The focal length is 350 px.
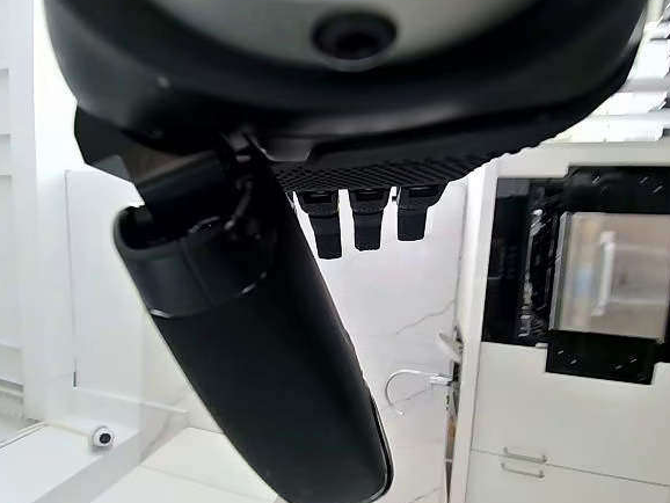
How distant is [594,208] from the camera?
2.869 ft

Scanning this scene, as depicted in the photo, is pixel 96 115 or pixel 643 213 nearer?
pixel 96 115

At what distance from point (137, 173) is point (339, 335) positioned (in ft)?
0.157

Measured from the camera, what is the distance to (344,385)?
0.234ft

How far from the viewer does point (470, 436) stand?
1.183 meters

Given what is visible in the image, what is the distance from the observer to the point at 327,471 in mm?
76

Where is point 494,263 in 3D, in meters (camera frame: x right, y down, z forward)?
(0.527, 0.043, 1.185)

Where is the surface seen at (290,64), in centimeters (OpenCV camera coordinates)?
(-0.6, -2.5, 4.8)

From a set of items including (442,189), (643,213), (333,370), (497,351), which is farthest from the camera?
(497,351)

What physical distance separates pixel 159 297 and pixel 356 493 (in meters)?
0.065

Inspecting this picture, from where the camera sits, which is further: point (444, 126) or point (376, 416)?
point (376, 416)

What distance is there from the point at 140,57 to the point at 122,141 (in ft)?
0.052

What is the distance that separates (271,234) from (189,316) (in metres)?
0.020

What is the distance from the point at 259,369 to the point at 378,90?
5.1cm

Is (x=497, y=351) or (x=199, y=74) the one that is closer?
(x=199, y=74)

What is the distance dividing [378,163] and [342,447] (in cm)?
6.1

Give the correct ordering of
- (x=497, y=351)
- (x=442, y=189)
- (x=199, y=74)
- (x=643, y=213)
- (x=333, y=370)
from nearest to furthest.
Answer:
(x=199, y=74) < (x=333, y=370) < (x=442, y=189) < (x=643, y=213) < (x=497, y=351)

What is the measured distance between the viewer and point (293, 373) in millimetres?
66

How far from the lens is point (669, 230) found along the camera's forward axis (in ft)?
2.751

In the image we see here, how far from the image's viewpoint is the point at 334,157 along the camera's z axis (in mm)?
62

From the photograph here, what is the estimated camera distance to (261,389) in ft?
0.216

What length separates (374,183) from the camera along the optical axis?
9.1 centimetres

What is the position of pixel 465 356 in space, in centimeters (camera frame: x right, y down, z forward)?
(43.8, 35.6, 118.1)
